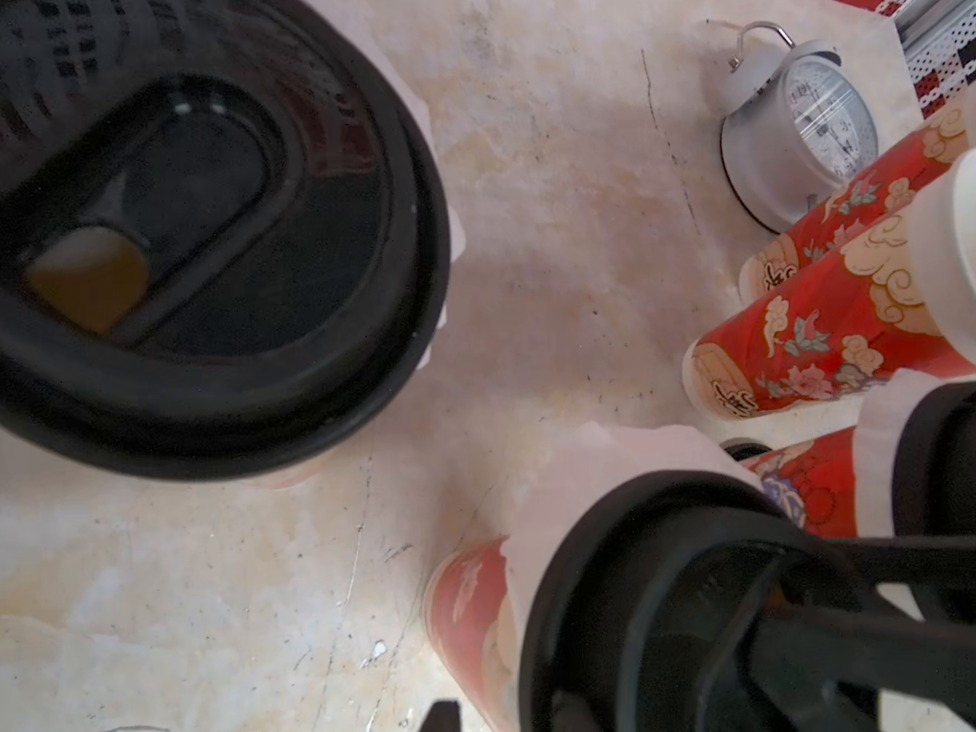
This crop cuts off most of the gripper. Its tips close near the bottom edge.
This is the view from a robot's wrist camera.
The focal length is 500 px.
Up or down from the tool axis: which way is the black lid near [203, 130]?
To aim directly at the black lid near [203, 130], the end effector must shift, in its own frame, up.
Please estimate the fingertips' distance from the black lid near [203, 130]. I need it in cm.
The fingertips are 10.8 centimeters from the black lid near [203, 130].
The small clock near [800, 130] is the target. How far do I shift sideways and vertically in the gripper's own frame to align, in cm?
Aligning the claw with the small clock near [800, 130] in the gripper's frame takes 22.0 centimeters right and 11.1 centimeters up.
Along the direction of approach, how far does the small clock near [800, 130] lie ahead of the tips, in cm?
Roughly 36.4 centimeters ahead of the tips.
